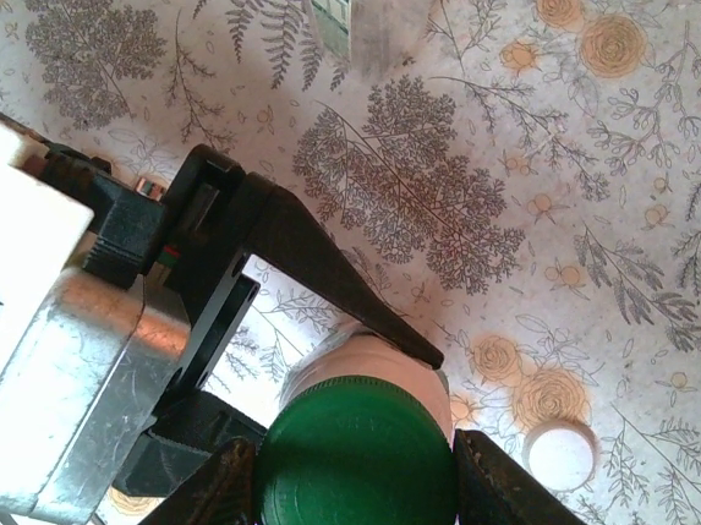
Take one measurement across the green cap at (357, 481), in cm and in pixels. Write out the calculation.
Actual size ≈ 3.8 cm
Endpoints: (256, 481), (455, 481)
Size in the image = 455 − 256 = 199 px
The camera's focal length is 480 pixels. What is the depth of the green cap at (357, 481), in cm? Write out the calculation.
Depth = focal length × actual size ÷ size in the image = 480 × 3.8 ÷ 199 = 9.2 cm
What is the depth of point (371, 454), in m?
0.09
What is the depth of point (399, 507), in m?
0.09
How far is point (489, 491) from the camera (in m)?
0.07
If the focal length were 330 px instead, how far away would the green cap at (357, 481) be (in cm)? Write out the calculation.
Depth = focal length × actual size ÷ size in the image = 330 × 3.8 ÷ 199 = 6.3 cm
